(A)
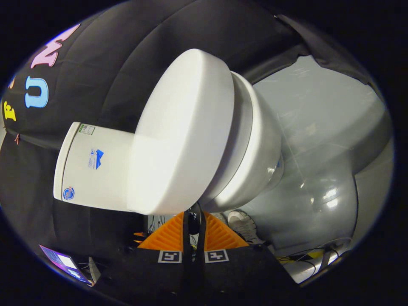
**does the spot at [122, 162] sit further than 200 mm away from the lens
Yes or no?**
yes

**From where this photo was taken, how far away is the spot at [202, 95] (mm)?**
91 mm

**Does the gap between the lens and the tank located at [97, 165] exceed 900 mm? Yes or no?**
no

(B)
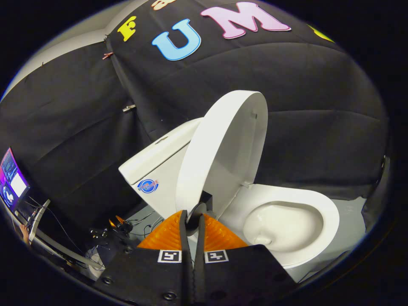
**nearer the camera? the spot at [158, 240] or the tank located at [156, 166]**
the spot at [158, 240]

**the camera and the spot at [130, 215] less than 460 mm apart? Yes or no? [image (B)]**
no

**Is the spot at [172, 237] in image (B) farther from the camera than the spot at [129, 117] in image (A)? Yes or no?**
no

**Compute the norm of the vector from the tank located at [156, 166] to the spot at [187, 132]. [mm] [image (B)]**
151 mm

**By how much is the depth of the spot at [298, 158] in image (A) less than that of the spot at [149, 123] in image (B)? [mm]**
800 mm

